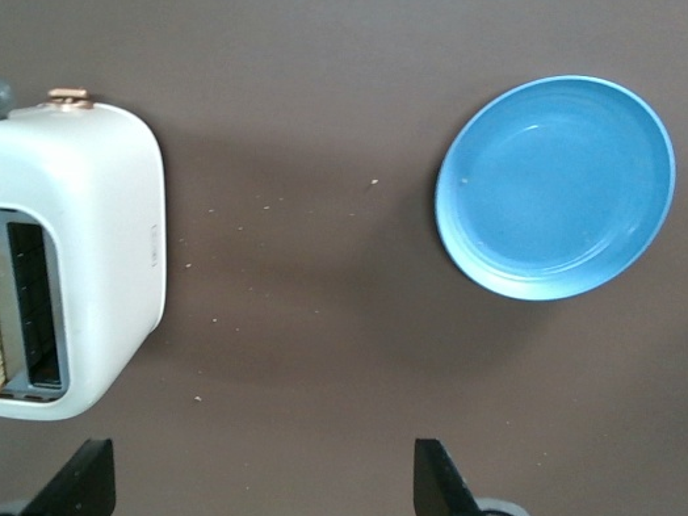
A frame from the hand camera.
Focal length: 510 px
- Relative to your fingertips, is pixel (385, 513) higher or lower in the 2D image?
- lower
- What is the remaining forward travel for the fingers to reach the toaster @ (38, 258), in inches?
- roughly 7.9 inches
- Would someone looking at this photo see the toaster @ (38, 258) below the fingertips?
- no
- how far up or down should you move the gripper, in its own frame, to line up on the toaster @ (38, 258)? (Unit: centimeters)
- up by 4.3 centimeters
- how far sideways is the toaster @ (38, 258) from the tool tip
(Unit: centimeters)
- left by 17.6 centimeters
